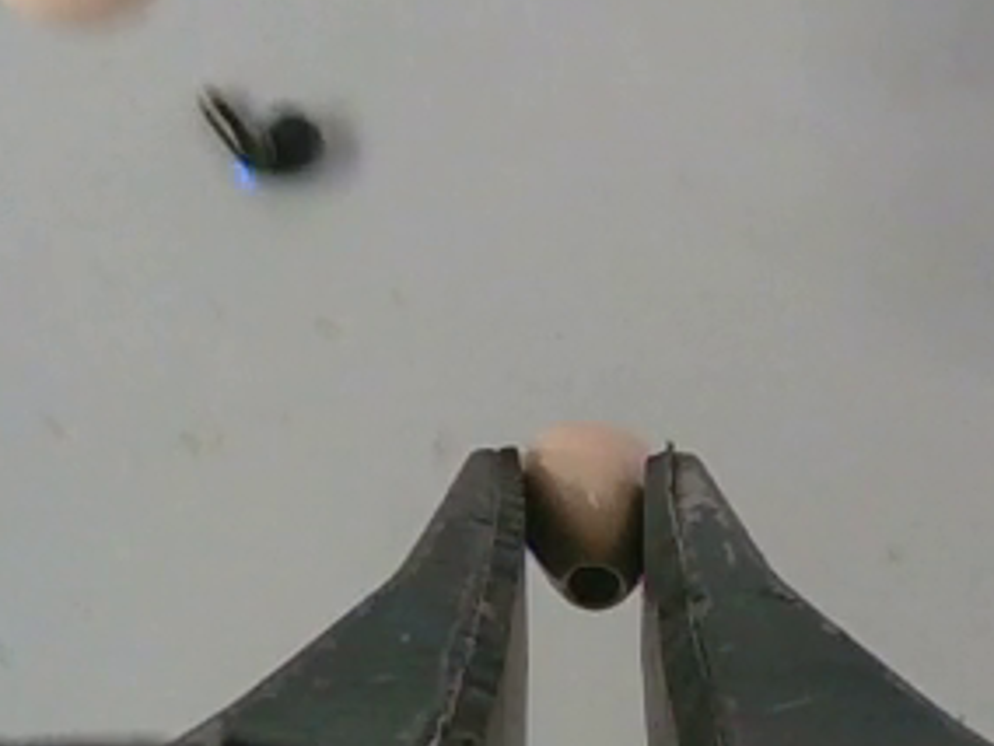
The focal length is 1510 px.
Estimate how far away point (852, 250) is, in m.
0.37
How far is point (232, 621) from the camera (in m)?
0.32
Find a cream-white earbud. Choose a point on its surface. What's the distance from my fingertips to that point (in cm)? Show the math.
Where the fingertips would meet: at (592, 488), depth ~ 14.9 cm
Cream-white earbud: at (589, 502), depth ~ 13.8 cm
Ahead = object depth - fingertip depth = 13.8 - 14.9 = -1.1 cm
Right of the fingertips ~ 0.0 cm
Down from the fingertips ~ 0.0 cm
Total distance = sqrt(ahead**2 + right**2 + down**2) = sqrt((-1.1)**2 + 0.0**2 + 0.0**2) = 1.1 cm
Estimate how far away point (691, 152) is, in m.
0.37
